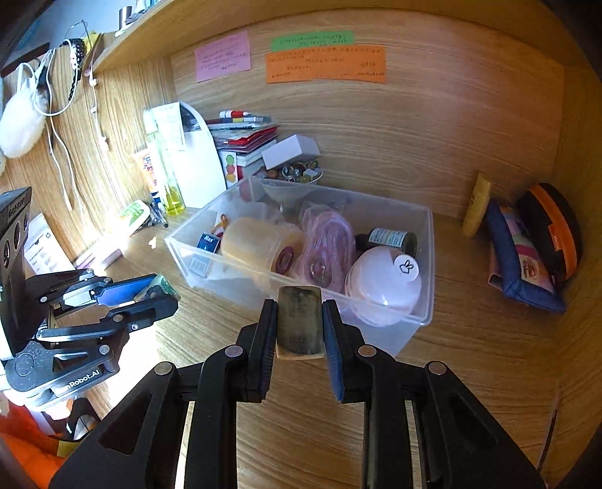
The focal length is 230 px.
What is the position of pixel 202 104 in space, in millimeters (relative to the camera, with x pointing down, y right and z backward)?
(-323, -210, -409)

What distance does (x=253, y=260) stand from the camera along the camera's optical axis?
194 millimetres

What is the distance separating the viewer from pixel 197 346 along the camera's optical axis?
0.676 ft

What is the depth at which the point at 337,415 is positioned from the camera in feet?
0.492

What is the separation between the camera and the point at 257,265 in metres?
0.191

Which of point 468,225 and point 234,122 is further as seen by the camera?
point 234,122

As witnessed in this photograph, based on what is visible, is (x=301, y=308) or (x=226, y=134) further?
(x=226, y=134)

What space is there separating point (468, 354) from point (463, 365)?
0.015 metres

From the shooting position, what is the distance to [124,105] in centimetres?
30.5

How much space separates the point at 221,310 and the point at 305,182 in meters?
0.221

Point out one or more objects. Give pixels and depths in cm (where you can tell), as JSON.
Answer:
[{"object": "white round case", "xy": [383, 285], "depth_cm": 15.5}, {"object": "flower tile", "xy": [156, 288], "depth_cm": 15.5}, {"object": "navy pouch", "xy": [523, 263]}, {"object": "orange-trimmed black case", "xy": [552, 229]}, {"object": "dark tile", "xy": [301, 319], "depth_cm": 11.2}]

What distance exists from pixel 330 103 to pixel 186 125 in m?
0.234

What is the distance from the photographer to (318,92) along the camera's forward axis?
31.7cm

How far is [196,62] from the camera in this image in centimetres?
33.9

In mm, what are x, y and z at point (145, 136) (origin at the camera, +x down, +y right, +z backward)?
(-249, -333, -385)

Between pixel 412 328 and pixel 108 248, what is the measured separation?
0.479m

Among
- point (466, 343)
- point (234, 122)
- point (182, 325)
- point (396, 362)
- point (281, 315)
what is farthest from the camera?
point (234, 122)

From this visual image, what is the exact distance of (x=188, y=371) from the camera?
7.0 cm
